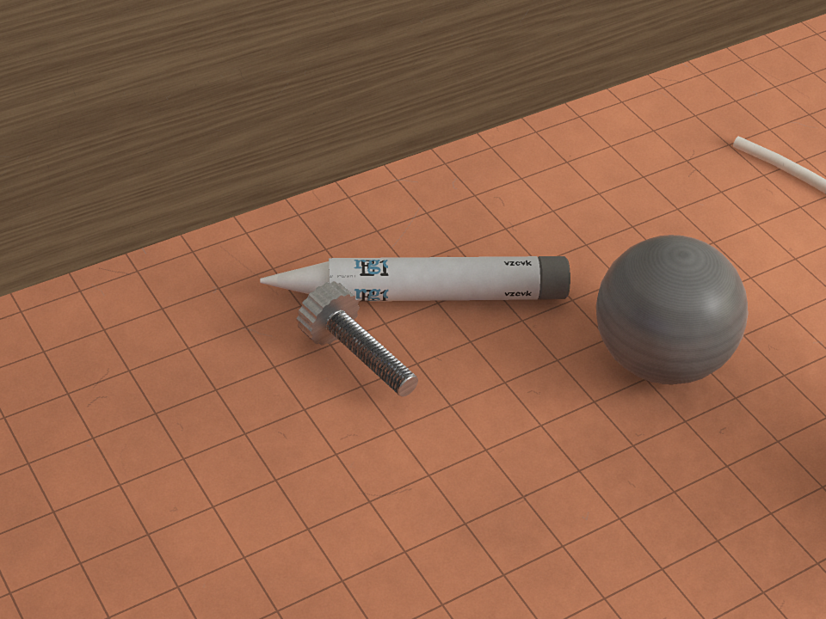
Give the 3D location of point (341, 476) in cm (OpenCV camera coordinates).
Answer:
(-2.6, 6.0, 52.9)

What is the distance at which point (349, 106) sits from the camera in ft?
5.628

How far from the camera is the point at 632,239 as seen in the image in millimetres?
627

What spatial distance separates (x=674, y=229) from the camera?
2.076 ft

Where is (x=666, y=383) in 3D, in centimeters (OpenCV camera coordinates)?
(9.5, 2.8, 55.1)

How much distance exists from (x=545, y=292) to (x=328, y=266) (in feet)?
0.287

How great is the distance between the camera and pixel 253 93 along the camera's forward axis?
172.4cm

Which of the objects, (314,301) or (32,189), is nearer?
(314,301)

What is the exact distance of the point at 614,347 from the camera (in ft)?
1.798

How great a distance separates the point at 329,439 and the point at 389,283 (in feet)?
0.244

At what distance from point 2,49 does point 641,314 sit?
139.4 centimetres

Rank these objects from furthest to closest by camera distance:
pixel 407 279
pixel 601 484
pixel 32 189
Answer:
pixel 32 189
pixel 407 279
pixel 601 484

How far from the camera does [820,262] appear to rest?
622 millimetres

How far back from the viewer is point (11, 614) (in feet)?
1.582

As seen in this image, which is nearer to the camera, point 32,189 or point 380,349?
point 380,349

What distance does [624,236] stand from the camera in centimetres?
62.8

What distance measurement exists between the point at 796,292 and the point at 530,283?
0.114 meters
